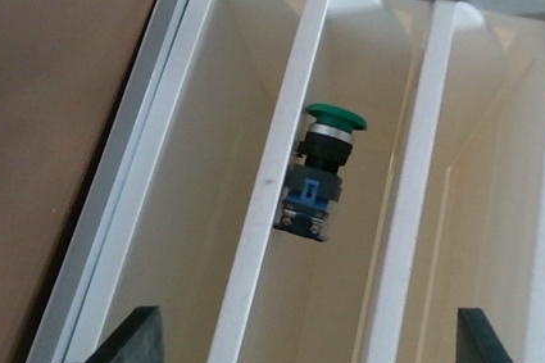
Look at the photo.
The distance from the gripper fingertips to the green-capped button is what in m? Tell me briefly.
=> Distance is 0.133 m.
